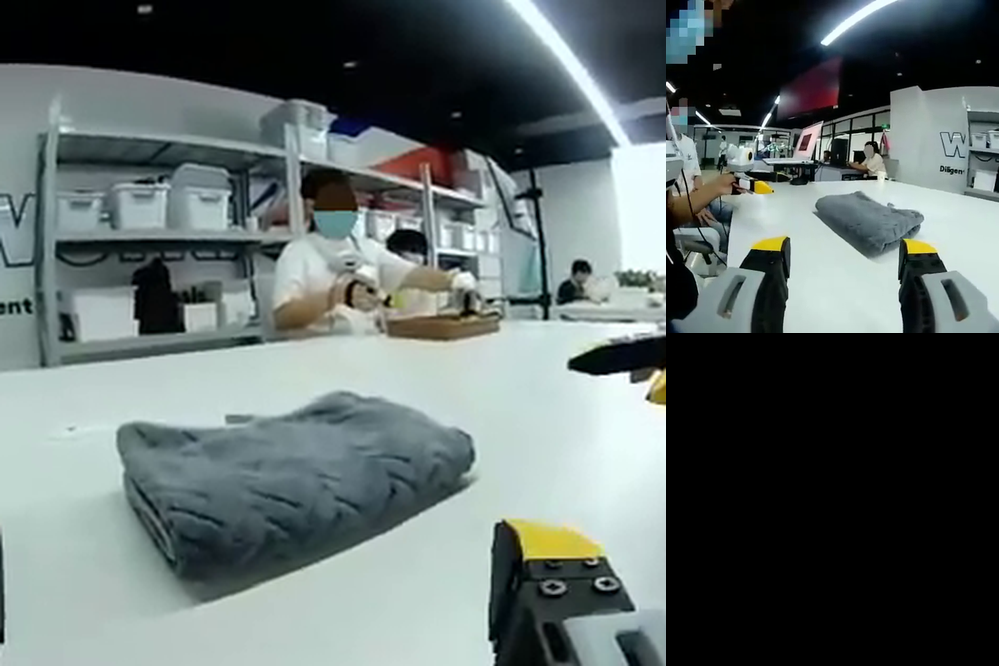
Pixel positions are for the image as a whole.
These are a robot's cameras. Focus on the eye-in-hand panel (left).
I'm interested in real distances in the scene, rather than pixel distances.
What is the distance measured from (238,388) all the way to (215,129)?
2.90 meters

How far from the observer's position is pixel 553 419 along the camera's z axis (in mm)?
477

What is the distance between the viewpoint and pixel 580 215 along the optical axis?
494.3cm

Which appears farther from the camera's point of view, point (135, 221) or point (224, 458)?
point (135, 221)

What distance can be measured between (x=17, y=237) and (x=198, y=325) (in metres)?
1.28

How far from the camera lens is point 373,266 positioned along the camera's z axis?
5.561ft

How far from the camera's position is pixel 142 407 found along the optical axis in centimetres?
58.2

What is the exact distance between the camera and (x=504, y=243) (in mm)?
4794

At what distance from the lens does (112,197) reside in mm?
2075

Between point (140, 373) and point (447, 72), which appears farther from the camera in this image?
point (447, 72)

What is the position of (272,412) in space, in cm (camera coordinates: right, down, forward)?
(-7.6, 10.2, 56.6)

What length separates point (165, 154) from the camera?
247.1cm

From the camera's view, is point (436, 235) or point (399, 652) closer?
point (399, 652)

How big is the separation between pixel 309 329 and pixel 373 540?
1335 millimetres

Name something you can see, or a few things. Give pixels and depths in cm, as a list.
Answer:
- grey towel [293, 481]: 26.3 cm

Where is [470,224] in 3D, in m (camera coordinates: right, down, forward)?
(1.559, -1.171, 4.695)

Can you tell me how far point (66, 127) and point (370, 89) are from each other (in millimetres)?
2627

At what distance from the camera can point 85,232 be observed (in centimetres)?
197.3
